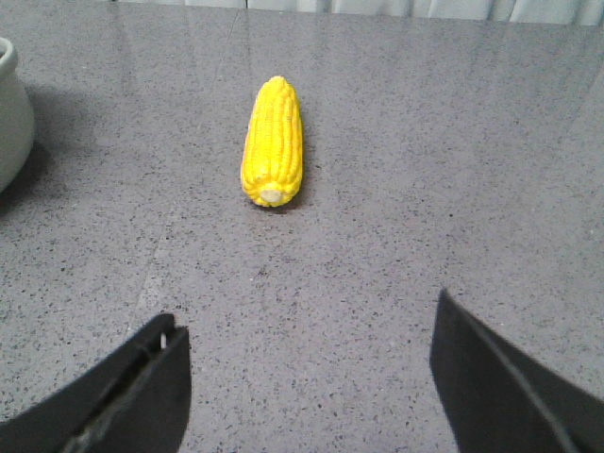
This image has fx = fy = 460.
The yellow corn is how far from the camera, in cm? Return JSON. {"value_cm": 37.1}
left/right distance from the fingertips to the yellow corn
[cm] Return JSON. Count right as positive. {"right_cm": -2.7}
